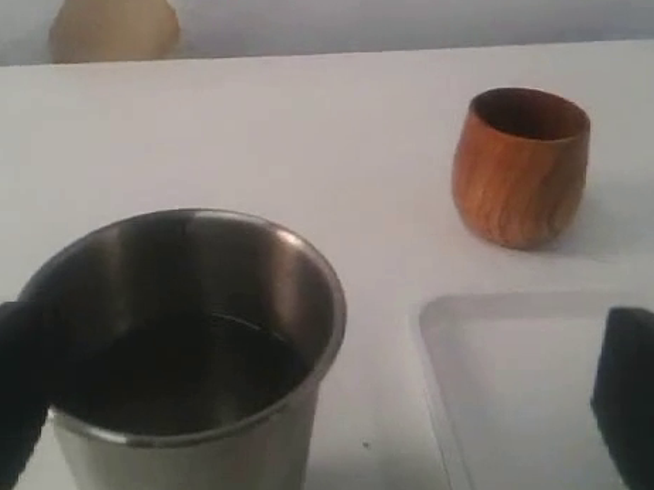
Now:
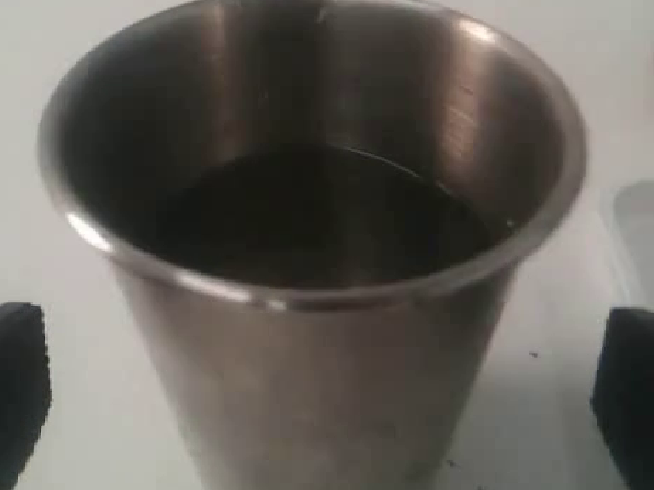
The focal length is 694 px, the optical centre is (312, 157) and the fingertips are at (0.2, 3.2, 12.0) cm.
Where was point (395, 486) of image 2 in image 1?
out of view
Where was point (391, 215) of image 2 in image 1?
[246, 361]
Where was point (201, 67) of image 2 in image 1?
[106, 273]
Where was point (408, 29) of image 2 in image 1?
[245, 236]
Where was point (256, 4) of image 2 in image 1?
[143, 226]
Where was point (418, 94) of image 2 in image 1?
[256, 278]
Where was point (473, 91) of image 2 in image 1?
[288, 276]
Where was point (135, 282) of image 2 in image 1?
[66, 434]
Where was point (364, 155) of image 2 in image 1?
[222, 317]
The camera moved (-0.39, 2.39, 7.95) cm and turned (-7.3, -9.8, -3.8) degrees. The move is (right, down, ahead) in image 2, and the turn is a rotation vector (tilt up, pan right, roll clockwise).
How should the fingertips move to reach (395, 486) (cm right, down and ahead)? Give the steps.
Same point in image 1: out of view, so can't triangulate
Depth ≈ 14.5 cm
Right of the camera = (x - centre x) · depth / focal length = (395 - 312) · 14.5 / 694 = 1.7 cm
Down from the camera = (y - centre y) · depth / focal length = (486 - 157) · 14.5 / 694 = 6.9 cm
From the fingertips = (right, down, depth) - fingertips = (1.7, 6.9, 14.5) - (0.2, 3.2, 12.0) = (1.5, 3.7, 2.5) cm
Between the fingers? no
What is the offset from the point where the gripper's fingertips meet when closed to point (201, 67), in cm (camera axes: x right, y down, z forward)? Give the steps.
Same point in image 1: (106, 273)
Lens distortion: small
With the camera's turn undone = (106, 273) rotated by (7.3, 9.8, 3.8) degrees = (228, 172)
Shift in y = 172 - 67 = 105 px
Pixels from centre = 172 - 157 = 15 px
Depth = (focal length · move down - pixels from centre · move ahead) / shift = (694 · 2.39 - 15 · 7.95) / 105 = (1658.66 - 119.25) / 105 = 1539.41 / 105 = 14.7 cm
Right of the camera = (x - centre x) · depth / focal length = (201 - 312) · 14.7 / 694 = -2.4 cm
Down from the camera = (y - centre y) · depth / focal length = (67 - 157) · 14.7 / 694 = -1.9 cm
From the fingertips = (right, down, depth) - fingertips = (-2.4, -1.9, 14.7) - (0.2, 3.2, 12.0) = (-2.6, -5.1, 2.7) cm
Between the fingers? no
